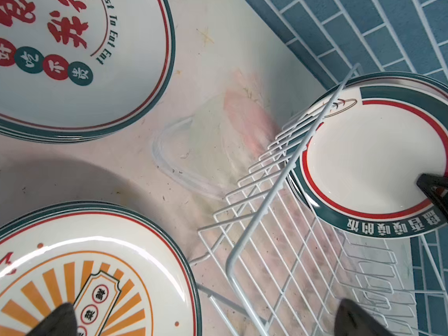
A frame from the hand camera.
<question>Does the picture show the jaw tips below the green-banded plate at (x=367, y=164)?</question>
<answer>Yes.</answer>
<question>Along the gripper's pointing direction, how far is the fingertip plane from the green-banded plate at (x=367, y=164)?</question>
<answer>23.5 centimetres.</answer>
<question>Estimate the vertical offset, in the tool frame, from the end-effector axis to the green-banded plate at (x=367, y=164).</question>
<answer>Down by 6.8 centimetres.</answer>
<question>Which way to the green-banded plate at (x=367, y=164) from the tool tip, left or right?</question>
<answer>Right.</answer>
